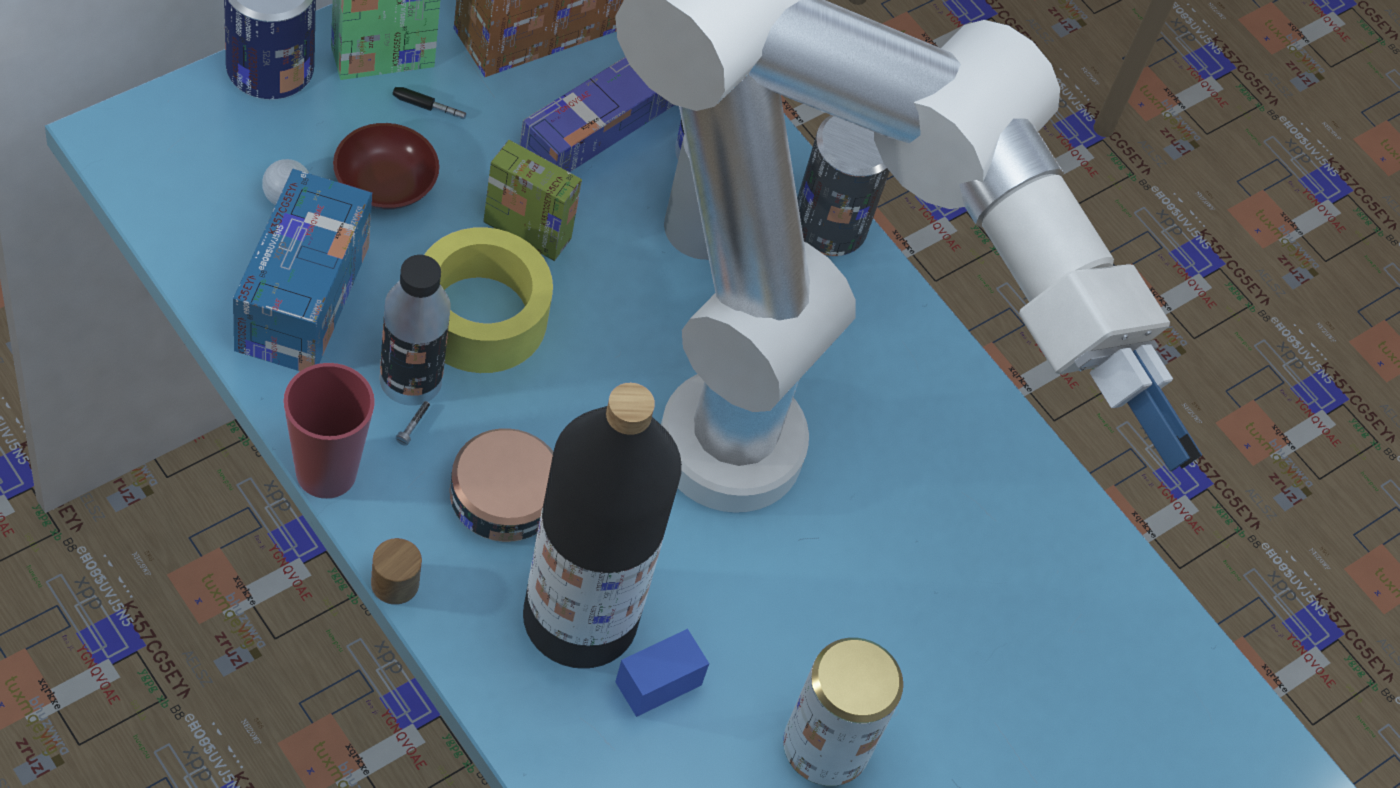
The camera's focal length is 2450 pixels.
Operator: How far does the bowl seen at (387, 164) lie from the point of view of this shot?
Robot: Approx. 2.05 metres
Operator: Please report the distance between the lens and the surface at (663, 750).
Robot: Approx. 1.81 metres
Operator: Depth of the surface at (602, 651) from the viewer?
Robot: Approx. 1.81 metres
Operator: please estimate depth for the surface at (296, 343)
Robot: Approx. 1.90 metres
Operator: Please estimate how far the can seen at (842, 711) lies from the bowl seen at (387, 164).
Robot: Approx. 0.64 metres
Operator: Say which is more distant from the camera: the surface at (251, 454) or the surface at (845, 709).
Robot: The surface at (251, 454)
